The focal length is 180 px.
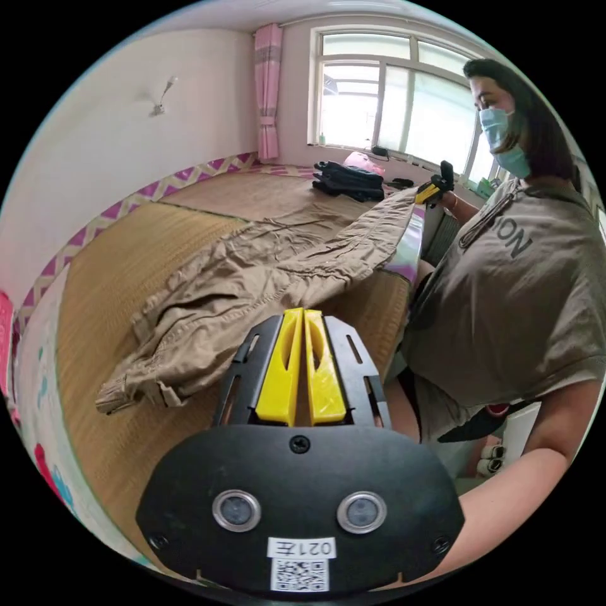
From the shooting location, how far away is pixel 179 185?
148.5 cm

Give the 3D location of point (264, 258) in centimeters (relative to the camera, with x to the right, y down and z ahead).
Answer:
(-13.1, -16.5, 56.8)

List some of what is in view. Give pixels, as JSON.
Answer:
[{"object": "grey shirt", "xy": [517, 284]}, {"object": "light brown pants", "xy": [252, 278]}]

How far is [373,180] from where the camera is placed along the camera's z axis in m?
1.02

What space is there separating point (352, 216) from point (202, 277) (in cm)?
76.8

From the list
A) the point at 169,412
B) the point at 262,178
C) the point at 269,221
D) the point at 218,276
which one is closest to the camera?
the point at 169,412

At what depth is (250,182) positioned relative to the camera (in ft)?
4.51

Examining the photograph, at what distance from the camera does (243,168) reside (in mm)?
2049

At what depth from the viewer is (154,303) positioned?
423 mm

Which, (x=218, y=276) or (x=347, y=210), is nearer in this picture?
(x=218, y=276)

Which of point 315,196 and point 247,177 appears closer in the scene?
point 315,196

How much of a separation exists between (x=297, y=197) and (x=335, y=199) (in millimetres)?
249

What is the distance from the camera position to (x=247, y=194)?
1109 mm

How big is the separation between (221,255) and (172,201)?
133.2 centimetres

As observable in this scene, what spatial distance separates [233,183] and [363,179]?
1.20 m

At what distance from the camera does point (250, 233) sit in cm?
65.8

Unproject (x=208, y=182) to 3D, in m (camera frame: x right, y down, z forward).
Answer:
(-1.061, -1.392, 1.518)

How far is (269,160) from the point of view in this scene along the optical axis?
7.083ft
